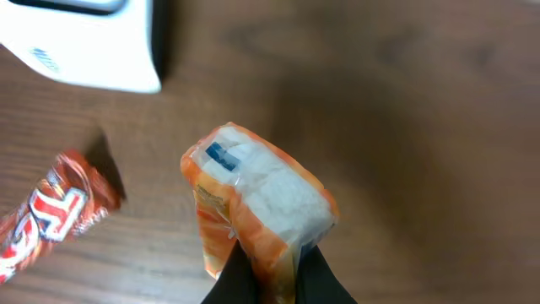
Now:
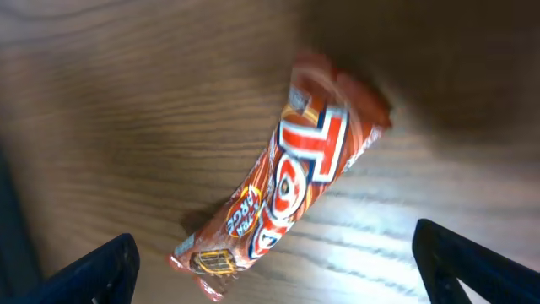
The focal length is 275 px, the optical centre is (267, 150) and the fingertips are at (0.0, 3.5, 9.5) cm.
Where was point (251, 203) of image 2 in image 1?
out of view
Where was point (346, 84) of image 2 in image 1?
[93, 177]
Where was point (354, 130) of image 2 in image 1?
[87, 207]
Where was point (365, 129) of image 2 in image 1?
[96, 207]
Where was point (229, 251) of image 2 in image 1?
out of view
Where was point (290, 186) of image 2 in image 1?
[23, 238]
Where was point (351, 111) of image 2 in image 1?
[91, 193]
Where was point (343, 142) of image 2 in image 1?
[79, 213]
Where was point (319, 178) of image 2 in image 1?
[50, 236]
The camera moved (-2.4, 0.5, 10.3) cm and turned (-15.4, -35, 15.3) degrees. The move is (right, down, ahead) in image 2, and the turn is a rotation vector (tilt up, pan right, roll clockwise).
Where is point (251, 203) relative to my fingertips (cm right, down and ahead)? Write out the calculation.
Match in image 1: out of view, so can't triangulate
Depth: about 16.1 cm
Right of the camera = (x - centre x) * depth / focal length = (251 - 267) * 16.1 / 275 = -0.9 cm
Down from the camera = (y - centre y) * depth / focal length = (203 - 150) * 16.1 / 275 = 3.1 cm
Offset = (right, down, depth) - fingertips = (-0.9, 3.1, 16.1) - (0.0, 3.5, 9.5) = (-0.9, -0.4, 6.6) cm
Would the fingertips close on that exact spot? no
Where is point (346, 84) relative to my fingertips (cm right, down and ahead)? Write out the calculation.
Match in image 1: (93, 177)
Lens distortion: small
Corrected for the turn = (93, 177) rotated by (15.4, 35, -15.3) degrees = (281, 120)
Parallax in x = 281 - 346 = -65 px
Pixels from centre = 281 - 267 = 14 px
Depth = (focal length * move right - pixels from centre * move ahead) / parallax = (275 * (-2.4) - 14 * 10.3) / (-65) = (-660 - 144.2) / (-65) = -804.2 / (-65) = 12.4 cm
Right of the camera = (x - centre x) * depth / focal length = (346 - 267) * 12.4 / 275 = 3.6 cm
Down from the camera = (y - centre y) * depth / focal length = (84 - 150) * 12.4 / 275 = -3.0 cm
Offset = (right, down, depth) - fingertips = (3.6, -3.0, 12.4) - (0.0, 3.5, 9.5) = (3.6, -6.5, 2.9) cm
Would the fingertips close on that exact spot? no
